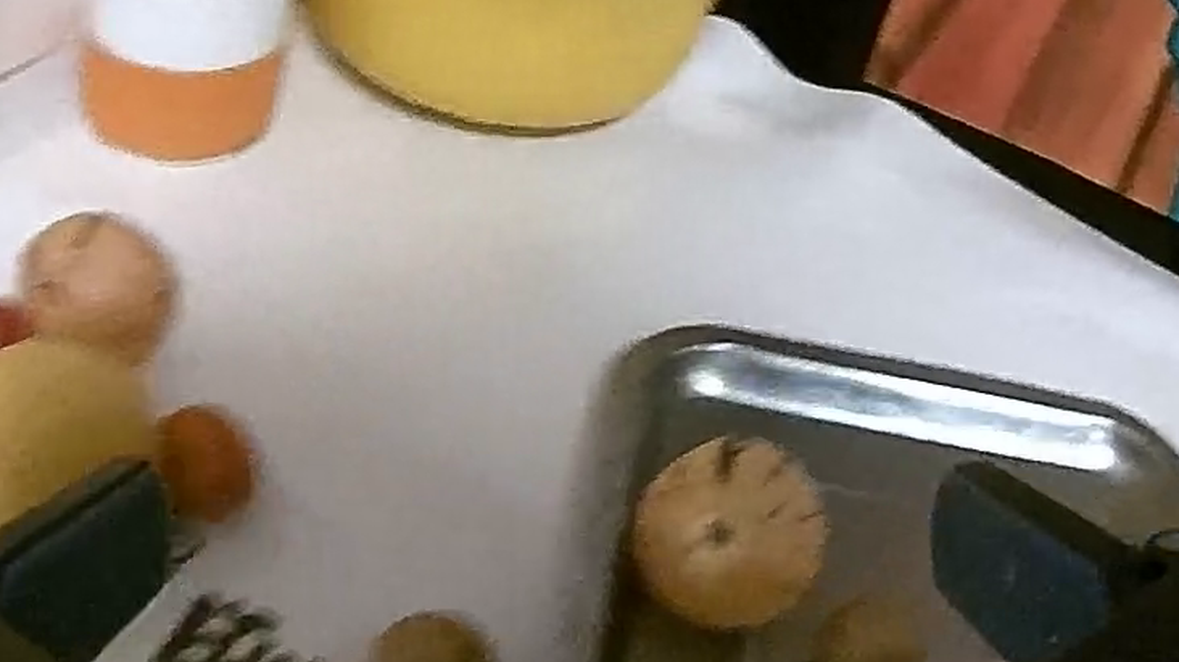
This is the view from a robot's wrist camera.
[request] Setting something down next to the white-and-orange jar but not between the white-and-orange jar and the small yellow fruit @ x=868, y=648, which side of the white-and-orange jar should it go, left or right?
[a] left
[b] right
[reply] a
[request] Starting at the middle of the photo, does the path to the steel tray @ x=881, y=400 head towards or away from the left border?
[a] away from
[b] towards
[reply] a
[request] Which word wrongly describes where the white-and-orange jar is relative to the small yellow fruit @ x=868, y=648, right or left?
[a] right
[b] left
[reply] a
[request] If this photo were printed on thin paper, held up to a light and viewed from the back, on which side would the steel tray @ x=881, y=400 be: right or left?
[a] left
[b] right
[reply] a
